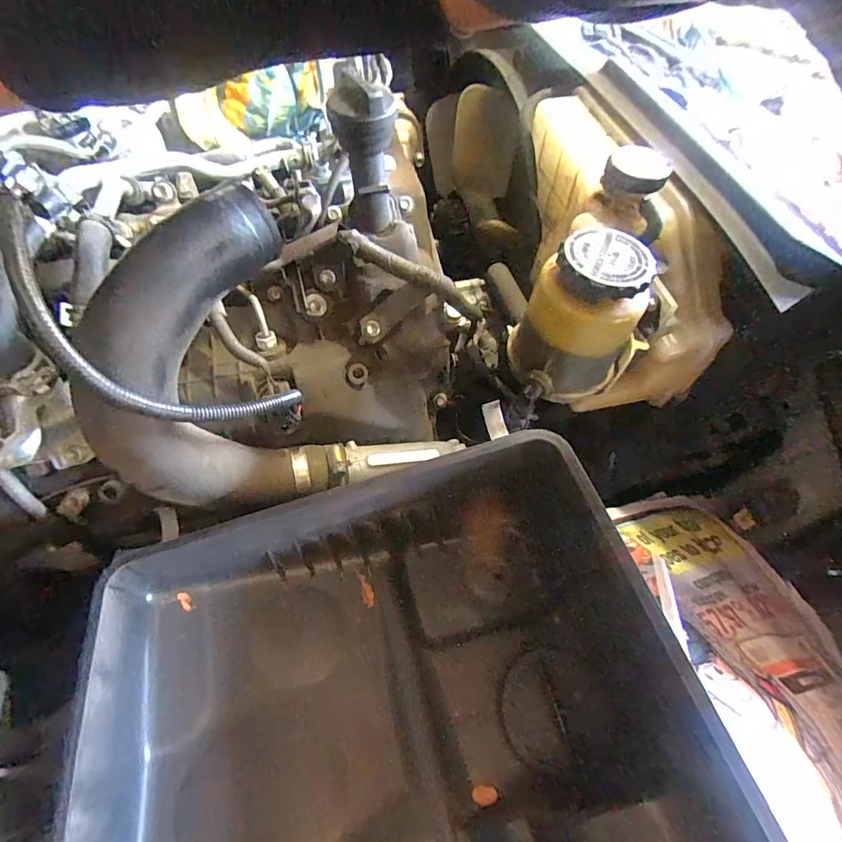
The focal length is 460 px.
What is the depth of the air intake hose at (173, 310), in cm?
31.2
